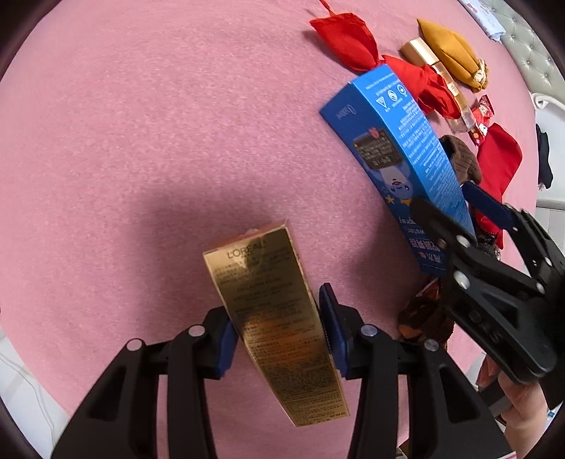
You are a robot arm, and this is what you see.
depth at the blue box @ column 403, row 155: 0.100 m
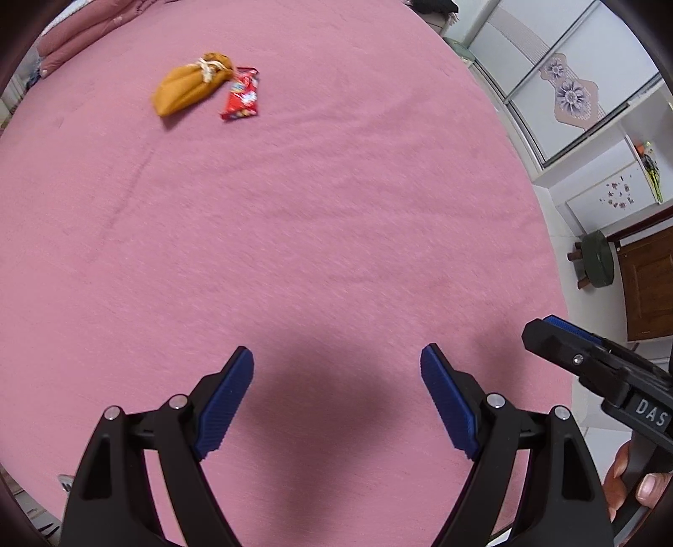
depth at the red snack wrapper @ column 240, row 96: 0.259 m
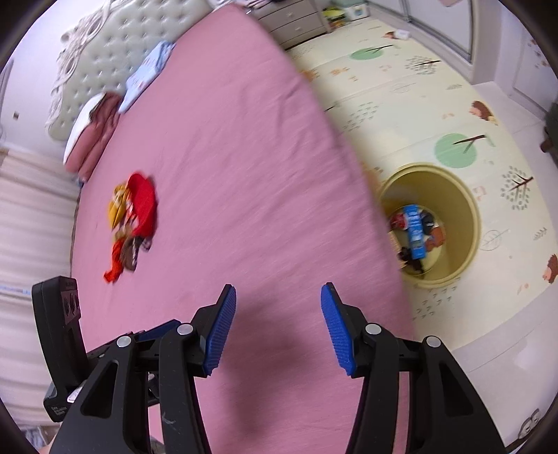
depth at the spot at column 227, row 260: 0.302 m
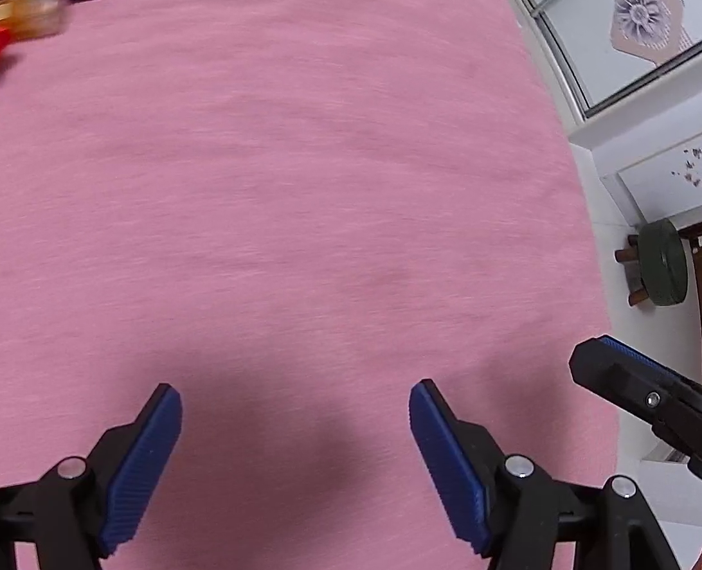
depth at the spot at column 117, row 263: 0.185 m
